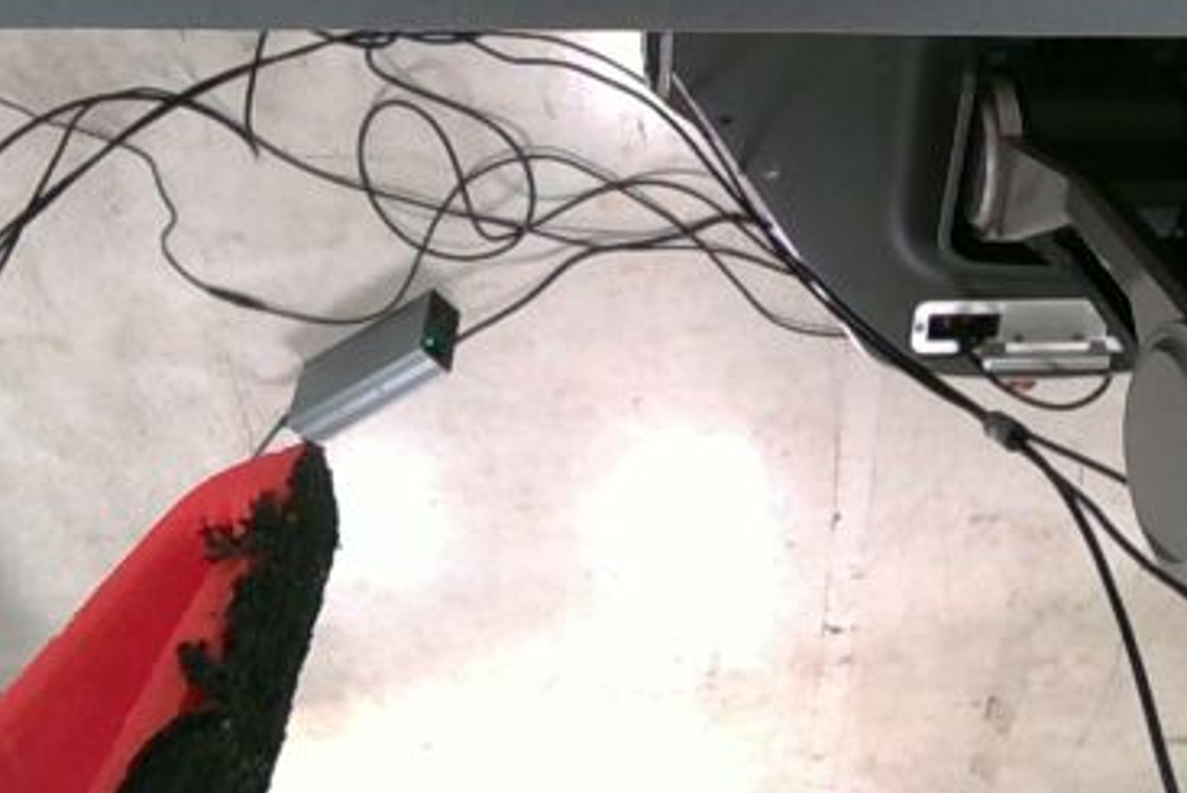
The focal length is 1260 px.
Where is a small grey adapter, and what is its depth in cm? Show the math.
Location: (376, 364)
Edge pixels: (283, 418), (460, 317)
Span in the image = sqrt((460 - 283)^2 + (418 - 317)^2) = 204 px
True span: about 24.0 cm
Depth = focal length * true span / span in the image = 1260 * 24.0 / 204 = 148.2 cm
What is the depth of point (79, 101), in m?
1.274
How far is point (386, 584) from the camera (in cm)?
178.5
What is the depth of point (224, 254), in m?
1.407
